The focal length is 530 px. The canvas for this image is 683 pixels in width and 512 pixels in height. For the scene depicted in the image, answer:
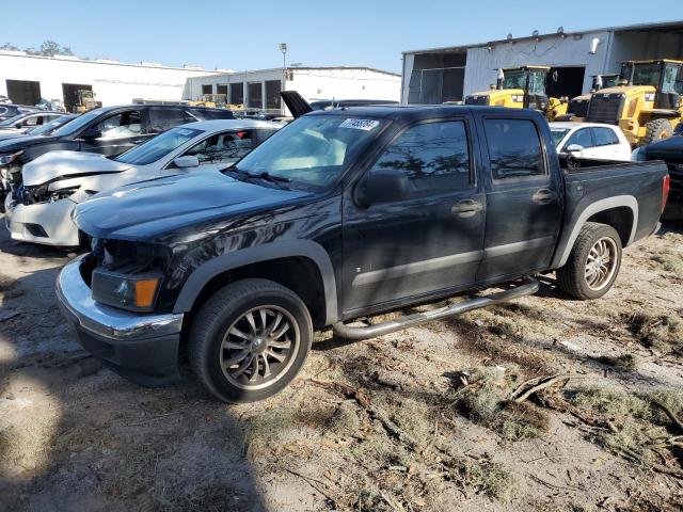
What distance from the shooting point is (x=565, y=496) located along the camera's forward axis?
2600mm

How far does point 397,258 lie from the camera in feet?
12.0

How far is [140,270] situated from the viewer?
2.95 m

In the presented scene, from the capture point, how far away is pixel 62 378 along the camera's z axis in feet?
11.9

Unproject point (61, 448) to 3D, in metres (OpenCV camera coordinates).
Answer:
(-1.53, 1.05, 2.88)

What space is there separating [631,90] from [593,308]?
13084mm

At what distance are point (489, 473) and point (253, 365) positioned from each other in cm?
149

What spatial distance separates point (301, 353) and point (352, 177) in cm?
119

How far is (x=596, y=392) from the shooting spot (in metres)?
3.47

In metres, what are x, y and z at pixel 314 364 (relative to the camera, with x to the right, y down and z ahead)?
(-0.20, 0.79, 3.85)

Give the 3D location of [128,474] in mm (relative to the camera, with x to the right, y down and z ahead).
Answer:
(-1086, 1113, 2695)

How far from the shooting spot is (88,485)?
2.61m

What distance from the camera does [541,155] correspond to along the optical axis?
14.5ft

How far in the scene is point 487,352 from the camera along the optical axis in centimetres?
409

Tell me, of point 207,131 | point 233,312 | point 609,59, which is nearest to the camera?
point 233,312

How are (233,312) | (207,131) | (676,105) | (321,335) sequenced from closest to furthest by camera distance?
(233,312), (321,335), (207,131), (676,105)

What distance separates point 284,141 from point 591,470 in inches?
123

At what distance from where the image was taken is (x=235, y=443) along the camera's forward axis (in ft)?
9.68

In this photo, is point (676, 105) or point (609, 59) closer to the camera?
point (676, 105)

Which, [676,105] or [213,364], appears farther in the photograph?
[676,105]

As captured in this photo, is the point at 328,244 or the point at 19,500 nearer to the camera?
the point at 19,500

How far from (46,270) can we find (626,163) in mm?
6205

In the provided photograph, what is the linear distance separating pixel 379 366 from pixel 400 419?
2.30 feet
